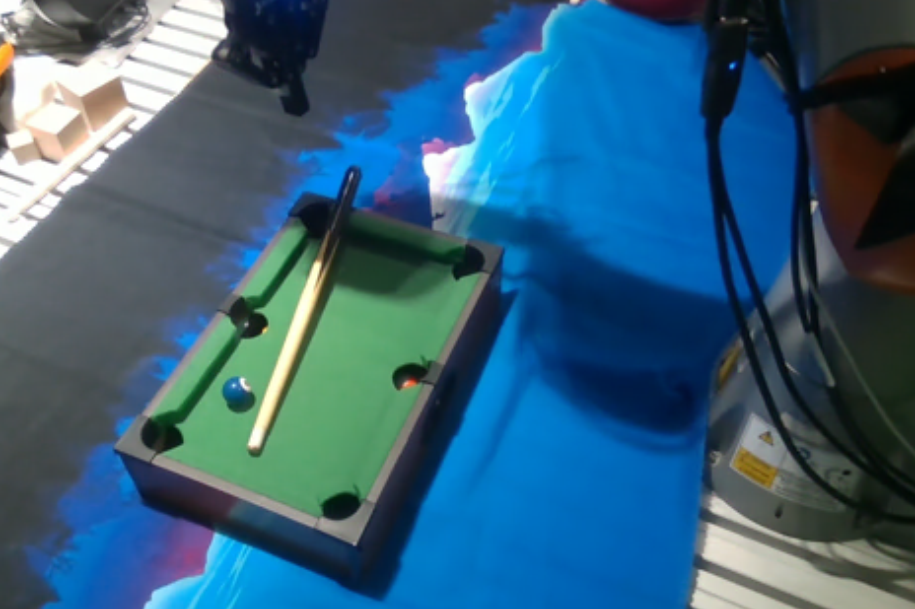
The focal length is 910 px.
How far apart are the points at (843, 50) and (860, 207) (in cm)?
8.6
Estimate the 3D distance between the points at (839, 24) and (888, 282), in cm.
14.5
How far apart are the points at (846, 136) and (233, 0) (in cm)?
47.2
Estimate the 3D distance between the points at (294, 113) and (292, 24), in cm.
8.5
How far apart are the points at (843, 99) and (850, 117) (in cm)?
1.0
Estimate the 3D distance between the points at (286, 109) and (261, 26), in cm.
8.6
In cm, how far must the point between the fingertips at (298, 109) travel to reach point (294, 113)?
1.1
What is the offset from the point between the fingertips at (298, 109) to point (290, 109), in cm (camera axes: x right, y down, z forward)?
-0.5, 0.3, -1.6
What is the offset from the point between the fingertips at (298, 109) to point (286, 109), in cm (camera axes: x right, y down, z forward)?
-0.8, 0.4, -1.9
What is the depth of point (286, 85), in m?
0.808
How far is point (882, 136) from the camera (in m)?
0.478
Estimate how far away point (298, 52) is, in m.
0.798
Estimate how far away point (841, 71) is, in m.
0.484
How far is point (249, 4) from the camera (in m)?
0.739
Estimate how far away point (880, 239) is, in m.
0.497
